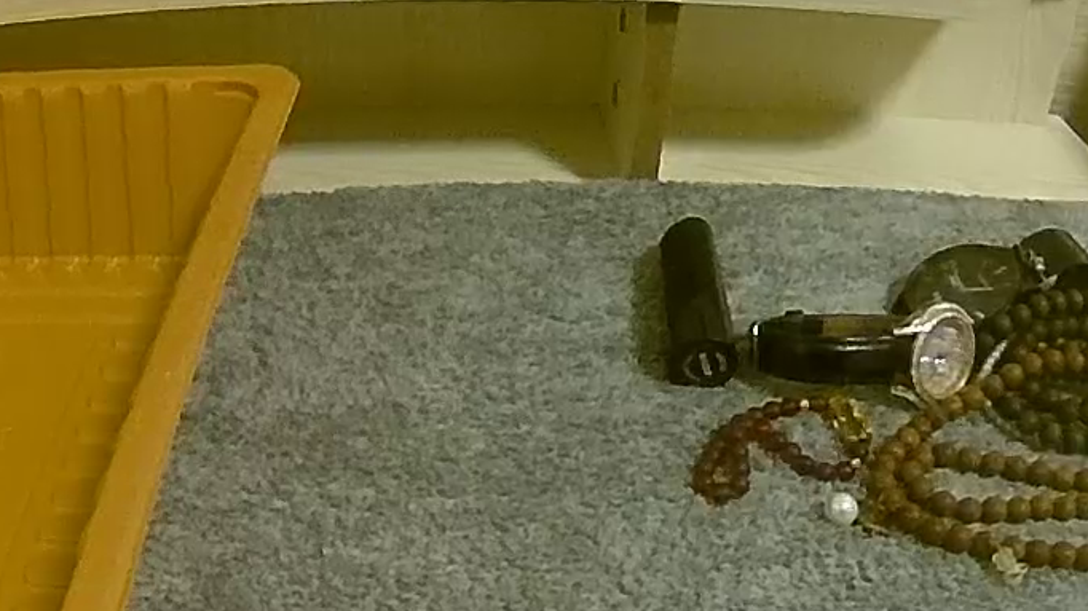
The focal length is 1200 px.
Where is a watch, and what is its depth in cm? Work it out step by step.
Pixel: (929, 354)
Opposite edges: (757, 364), (975, 347)
Size in the image = √((975 − 757)² + (364 − 347)²) = 219 px
Physical size ≈ 7.3 cm
Depth = focal length × physical size / size in the image = 1200 × 7.3 / 219 = 40.0 cm
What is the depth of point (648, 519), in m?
0.331
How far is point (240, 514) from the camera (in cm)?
31.4
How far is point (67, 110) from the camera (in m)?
0.368
